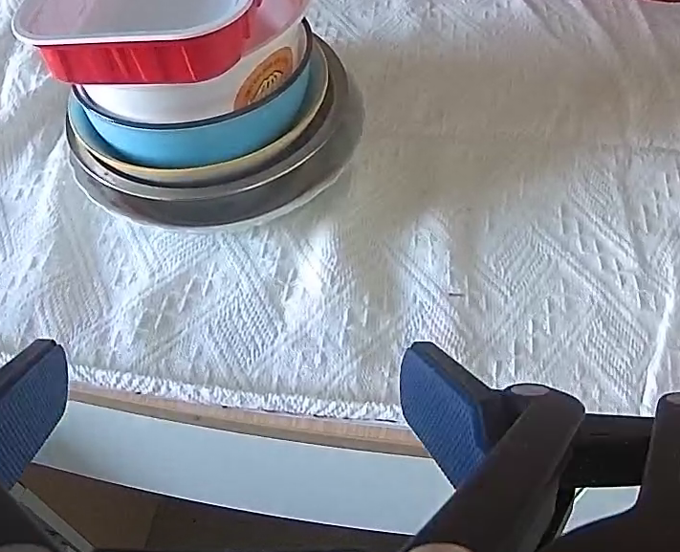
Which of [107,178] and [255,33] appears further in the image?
[107,178]

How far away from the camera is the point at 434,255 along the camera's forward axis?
0.417 m

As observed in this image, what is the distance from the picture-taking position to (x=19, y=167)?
467 mm

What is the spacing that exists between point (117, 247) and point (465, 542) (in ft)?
1.293

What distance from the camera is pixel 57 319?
391mm

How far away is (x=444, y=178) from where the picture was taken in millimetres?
454

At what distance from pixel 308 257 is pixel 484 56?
9.18 inches

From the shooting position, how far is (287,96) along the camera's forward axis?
1.232ft

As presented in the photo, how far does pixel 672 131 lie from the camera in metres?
0.476

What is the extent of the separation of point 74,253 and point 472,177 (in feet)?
0.841

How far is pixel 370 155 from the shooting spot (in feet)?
1.528

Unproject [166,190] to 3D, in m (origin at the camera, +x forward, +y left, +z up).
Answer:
(0.376, 0.093, 0.045)

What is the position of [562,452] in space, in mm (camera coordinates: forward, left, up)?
(83, -28, -22)

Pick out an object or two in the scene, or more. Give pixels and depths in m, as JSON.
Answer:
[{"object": "white bowl", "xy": [224, 95], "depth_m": 0.347}, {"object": "blue bowl", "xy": [205, 143], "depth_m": 0.367}]

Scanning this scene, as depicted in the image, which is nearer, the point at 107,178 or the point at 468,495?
the point at 468,495

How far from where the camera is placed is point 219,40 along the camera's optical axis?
300 millimetres

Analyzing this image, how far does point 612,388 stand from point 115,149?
0.300 meters

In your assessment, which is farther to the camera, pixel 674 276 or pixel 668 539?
pixel 674 276
